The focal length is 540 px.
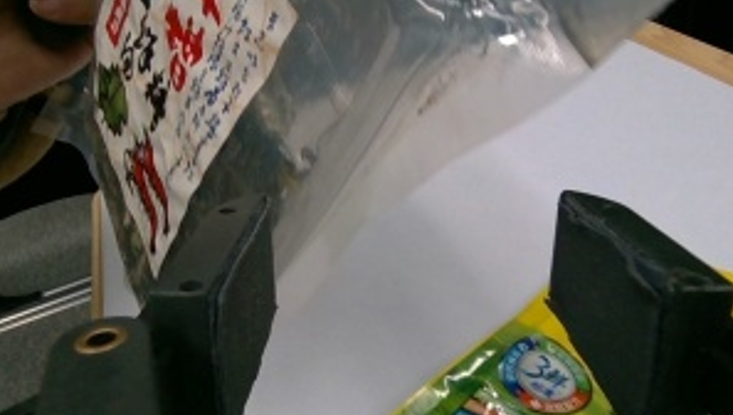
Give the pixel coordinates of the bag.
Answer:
(339, 33)

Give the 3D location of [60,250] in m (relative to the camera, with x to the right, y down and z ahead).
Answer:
(-0.812, 0.114, 1.422)

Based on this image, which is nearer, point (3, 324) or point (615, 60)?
point (615, 60)

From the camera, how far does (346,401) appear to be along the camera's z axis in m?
0.275

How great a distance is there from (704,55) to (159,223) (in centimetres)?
52.1

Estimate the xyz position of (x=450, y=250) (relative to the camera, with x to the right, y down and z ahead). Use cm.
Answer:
(5.3, 2.7, 34.1)

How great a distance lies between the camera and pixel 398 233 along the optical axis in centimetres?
35.9

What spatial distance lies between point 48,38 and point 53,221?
1.486m

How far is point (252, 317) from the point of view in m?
0.086

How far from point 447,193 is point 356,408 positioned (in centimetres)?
16.8

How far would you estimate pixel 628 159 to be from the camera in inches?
15.03

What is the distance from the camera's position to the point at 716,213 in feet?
1.089

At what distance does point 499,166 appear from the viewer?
39.5cm

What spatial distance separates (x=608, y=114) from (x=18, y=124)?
1.325 ft

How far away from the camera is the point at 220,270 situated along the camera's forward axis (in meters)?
0.075

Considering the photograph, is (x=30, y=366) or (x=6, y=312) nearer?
(x=30, y=366)

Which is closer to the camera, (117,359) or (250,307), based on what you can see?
(117,359)

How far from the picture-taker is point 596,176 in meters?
0.373
